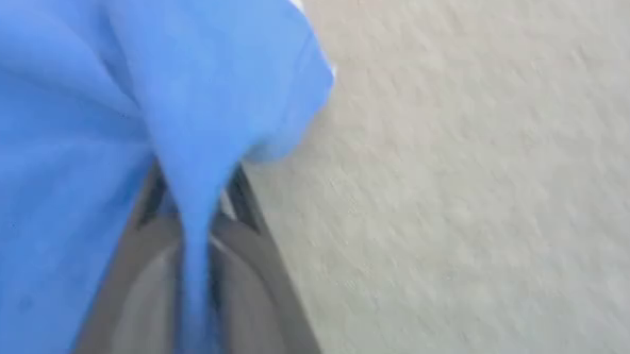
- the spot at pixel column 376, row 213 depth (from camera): 16.5 cm.
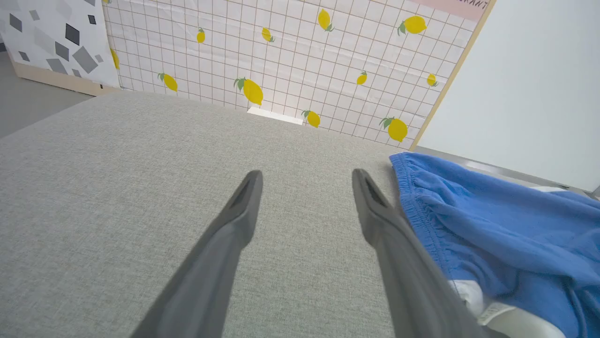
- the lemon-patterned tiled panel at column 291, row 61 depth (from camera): 80.0 cm.
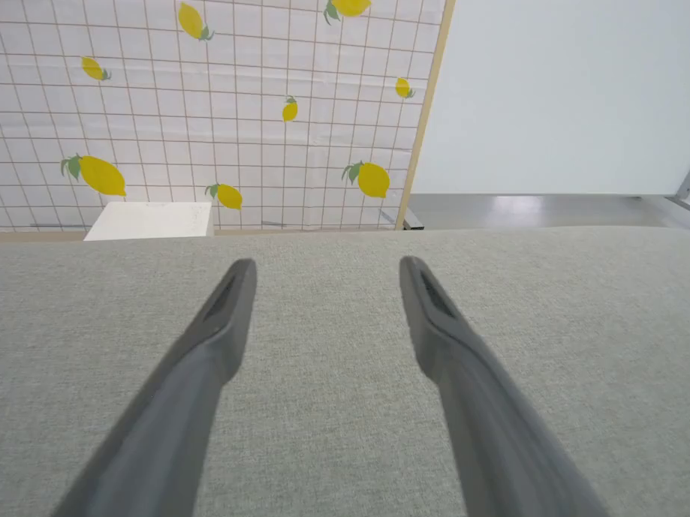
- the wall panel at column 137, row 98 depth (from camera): 63.6 cm.
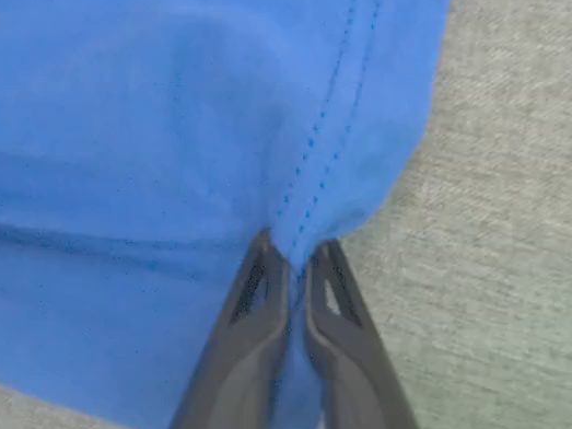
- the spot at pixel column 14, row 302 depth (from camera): 13.6 cm.
